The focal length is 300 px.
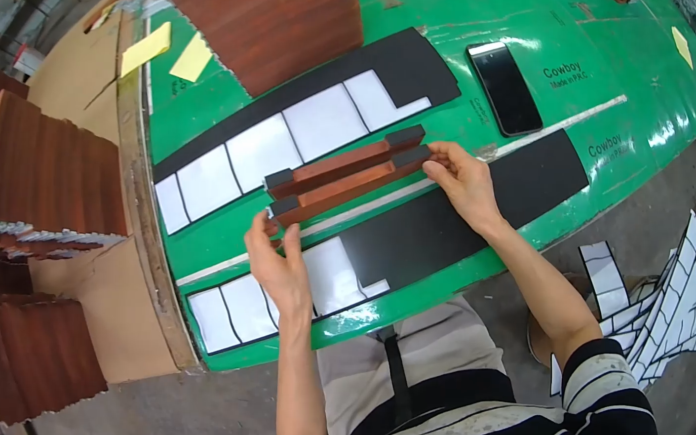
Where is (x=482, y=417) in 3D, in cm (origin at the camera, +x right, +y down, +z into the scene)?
(13.7, 19.9, 23.2)

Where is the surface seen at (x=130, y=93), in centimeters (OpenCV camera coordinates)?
(-46.1, -26.5, 48.3)

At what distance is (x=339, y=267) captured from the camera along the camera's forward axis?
39.3 centimetres

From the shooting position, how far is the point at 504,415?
0.718 ft

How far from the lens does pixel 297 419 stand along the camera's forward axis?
11.54 inches

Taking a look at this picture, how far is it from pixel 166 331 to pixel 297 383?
26.3 centimetres

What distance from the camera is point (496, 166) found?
38.2cm

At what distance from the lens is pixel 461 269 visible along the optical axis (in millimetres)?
367

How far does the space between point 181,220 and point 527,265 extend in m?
0.480

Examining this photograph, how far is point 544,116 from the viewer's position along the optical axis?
37.7 centimetres

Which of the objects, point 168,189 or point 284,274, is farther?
point 168,189

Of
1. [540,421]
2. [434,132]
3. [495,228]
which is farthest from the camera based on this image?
[434,132]

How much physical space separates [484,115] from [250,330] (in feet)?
1.501

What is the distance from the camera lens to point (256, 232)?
0.324 metres

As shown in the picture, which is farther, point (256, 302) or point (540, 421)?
point (256, 302)

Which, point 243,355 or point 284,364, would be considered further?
point 243,355

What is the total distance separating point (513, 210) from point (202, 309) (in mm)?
468

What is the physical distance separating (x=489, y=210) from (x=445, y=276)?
105 mm

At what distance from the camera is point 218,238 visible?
0.417 meters

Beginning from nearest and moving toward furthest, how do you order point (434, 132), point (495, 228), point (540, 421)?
point (540, 421)
point (495, 228)
point (434, 132)

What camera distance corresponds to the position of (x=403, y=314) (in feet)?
1.234

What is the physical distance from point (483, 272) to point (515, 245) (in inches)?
2.96

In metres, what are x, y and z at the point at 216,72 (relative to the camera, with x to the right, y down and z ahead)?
(-0.231, -0.257, 0.457)
